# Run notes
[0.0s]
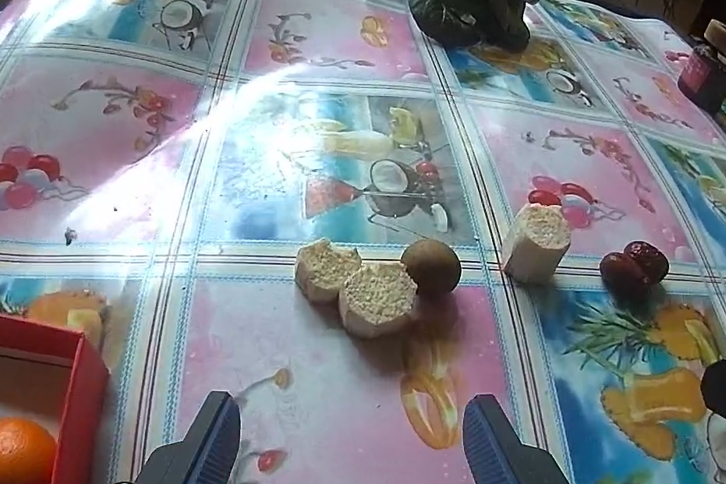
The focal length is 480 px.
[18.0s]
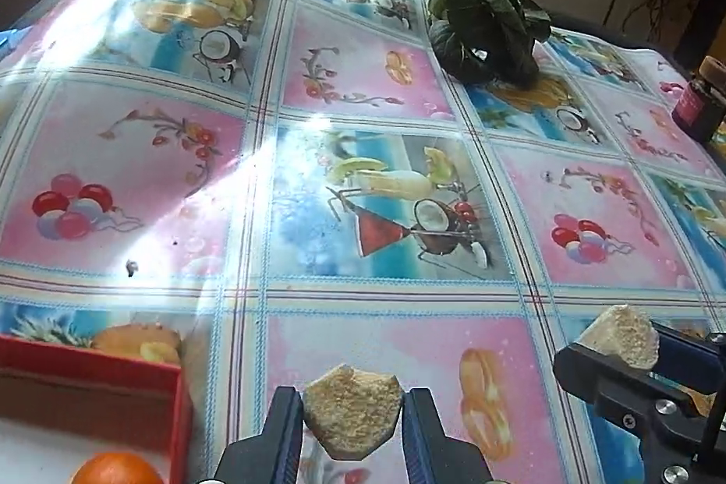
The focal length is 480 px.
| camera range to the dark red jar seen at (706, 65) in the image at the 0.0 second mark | 0.343 metres |
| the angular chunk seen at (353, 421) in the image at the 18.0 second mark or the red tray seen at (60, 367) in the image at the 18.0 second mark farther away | the red tray |
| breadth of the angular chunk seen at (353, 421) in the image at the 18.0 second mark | 0.023 metres |
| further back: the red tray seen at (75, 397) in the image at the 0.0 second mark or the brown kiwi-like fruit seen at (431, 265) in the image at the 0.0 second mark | the brown kiwi-like fruit |
